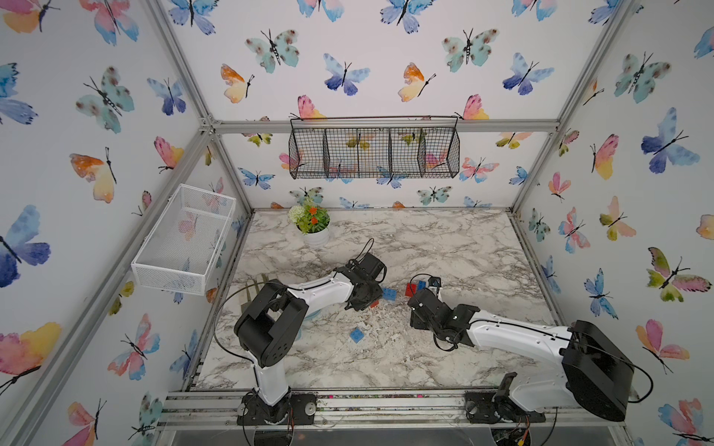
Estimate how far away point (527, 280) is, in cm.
101.1
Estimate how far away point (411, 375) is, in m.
0.81
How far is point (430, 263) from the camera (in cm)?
105.8
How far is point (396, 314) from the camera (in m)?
0.93
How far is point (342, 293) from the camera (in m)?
0.63
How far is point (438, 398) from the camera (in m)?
0.78
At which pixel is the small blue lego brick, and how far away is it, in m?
(357, 335), 0.872 m
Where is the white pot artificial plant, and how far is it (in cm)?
(314, 222), 99.2 cm
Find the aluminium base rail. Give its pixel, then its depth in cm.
(450, 404), 76.7 cm
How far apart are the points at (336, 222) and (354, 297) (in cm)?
55.1
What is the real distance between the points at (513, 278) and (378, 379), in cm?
60.3
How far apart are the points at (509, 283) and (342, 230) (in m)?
0.66
